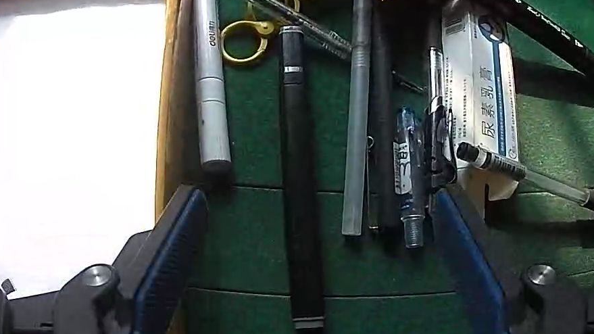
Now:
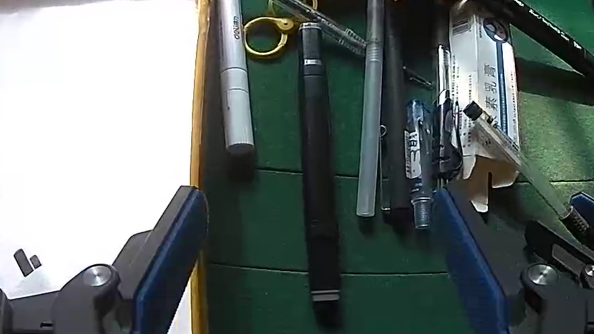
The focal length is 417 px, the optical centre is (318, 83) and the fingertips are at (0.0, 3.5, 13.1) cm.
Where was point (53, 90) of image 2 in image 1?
[25, 104]
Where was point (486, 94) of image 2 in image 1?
[481, 100]
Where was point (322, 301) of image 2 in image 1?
[305, 328]
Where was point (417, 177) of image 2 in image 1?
[407, 193]
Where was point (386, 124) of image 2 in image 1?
[374, 135]
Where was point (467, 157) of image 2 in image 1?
[462, 169]
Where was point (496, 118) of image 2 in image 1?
[492, 125]
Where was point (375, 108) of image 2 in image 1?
[361, 117]
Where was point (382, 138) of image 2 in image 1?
[369, 150]
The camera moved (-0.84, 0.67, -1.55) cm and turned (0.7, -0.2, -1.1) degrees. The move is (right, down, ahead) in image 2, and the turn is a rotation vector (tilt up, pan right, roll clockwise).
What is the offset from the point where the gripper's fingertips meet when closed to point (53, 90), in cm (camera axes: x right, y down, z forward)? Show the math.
Same point in image 1: (25, 104)
Lens distortion: too large to triangulate
Depth by eye: about 19.5 cm
Right of the camera: about -14.5 cm
Down from the camera: about 0.4 cm
Offset = (right, down, depth) - fingertips = (-14.5, 0.4, 19.5) - (0.0, 3.5, 13.1) = (-14.5, -3.1, 6.4) cm
Would closing now pinch that exact spot? no
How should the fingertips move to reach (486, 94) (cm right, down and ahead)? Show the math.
Same point in image 1: (481, 100)
Lens distortion: small
With the camera's turn undone = (481, 100) rotated by (-0.7, 0.2, 1.1) degrees = (482, 108)
Shift in y = 108 - 94 = 14 px
Pixels from centre = 108 - 83 = 25 px
Depth = (focal length * move down - pixels from centre * move ahead) / shift = (417 * 0.67 - 25 * (-1.55)) / 14 = (279.39 - (-38.75)) / 14 = 318.14 / 14 = 22.7 cm
Right of the camera: about 9.7 cm
Down from the camera: about 0.7 cm
Offset = (right, down, depth) - fingertips = (9.7, 0.7, 22.7) - (0.0, 3.5, 13.1) = (9.7, -2.8, 9.6) cm
Would closing now pinch that exact spot? no
